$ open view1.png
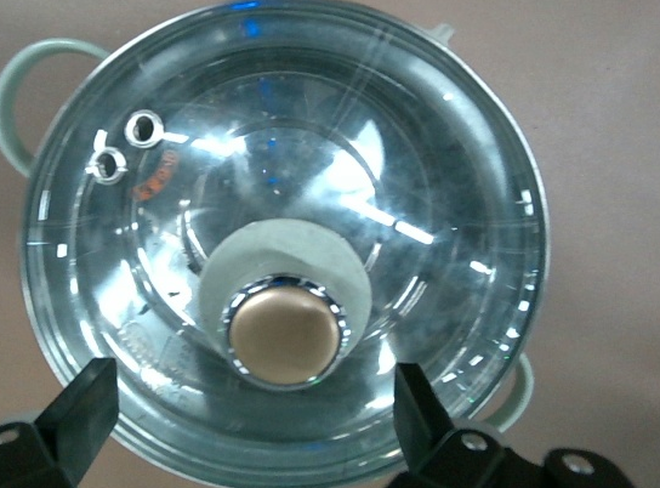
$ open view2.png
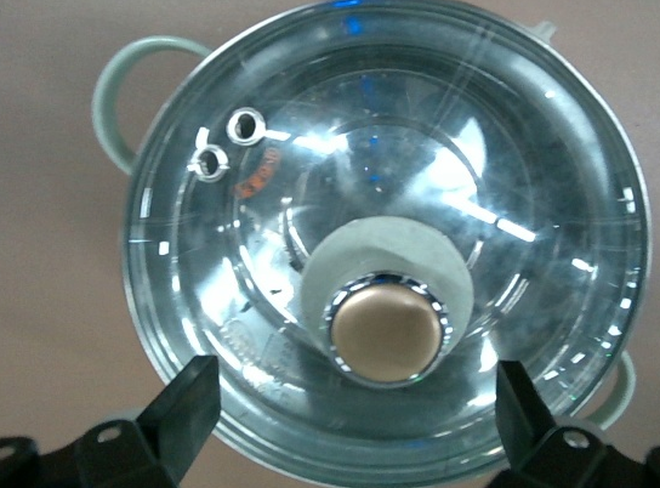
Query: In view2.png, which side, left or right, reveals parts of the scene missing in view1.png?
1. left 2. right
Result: 1
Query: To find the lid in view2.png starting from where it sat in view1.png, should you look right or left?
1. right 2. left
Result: 1
